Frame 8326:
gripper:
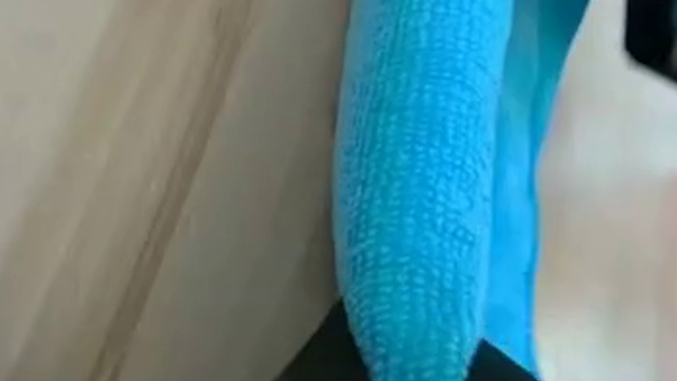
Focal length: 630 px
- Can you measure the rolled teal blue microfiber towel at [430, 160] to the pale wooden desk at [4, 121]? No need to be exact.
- About 62 mm apart.
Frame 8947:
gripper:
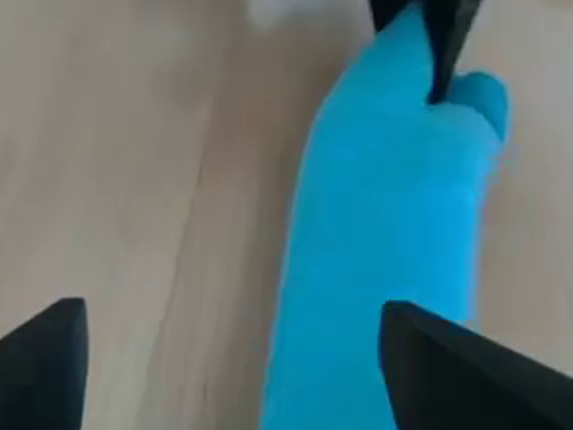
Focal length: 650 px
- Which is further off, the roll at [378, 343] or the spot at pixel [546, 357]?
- The spot at pixel [546, 357] is deeper.
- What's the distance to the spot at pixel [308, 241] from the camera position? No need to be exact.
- 191 mm or so.
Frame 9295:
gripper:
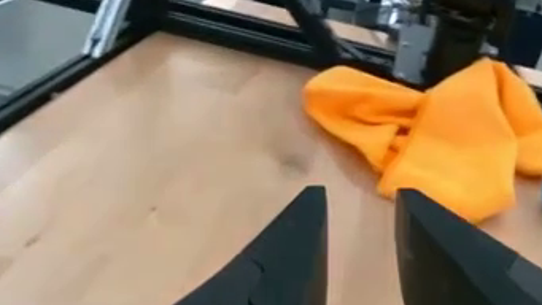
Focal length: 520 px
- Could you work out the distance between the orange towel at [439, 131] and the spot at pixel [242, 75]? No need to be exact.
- Approximately 216 mm.
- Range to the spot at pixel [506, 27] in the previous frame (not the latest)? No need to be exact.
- I'd estimate 334 mm.
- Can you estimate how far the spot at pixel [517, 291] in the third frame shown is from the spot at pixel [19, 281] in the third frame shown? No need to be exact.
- roughly 292 mm
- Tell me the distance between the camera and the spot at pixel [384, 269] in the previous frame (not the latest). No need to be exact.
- The depth is 184 mm.
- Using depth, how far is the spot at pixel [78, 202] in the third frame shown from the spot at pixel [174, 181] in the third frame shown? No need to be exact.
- Around 66 mm, point to point.
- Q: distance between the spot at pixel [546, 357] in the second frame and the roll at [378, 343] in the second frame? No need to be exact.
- Just about 154 mm.
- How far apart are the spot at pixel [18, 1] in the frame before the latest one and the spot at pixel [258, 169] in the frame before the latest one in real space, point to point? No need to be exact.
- About 98 mm apart.
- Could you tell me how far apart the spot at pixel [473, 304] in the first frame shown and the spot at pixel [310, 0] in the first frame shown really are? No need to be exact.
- Around 86 mm, point to point.
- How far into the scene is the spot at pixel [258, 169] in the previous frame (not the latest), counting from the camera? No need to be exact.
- About 215 mm from the camera.
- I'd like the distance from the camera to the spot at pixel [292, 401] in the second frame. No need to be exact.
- Its depth is about 163 mm.
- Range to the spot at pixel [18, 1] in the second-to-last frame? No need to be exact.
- It's 203 mm away.
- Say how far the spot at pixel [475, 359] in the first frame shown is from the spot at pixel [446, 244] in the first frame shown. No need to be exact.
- About 16 mm.
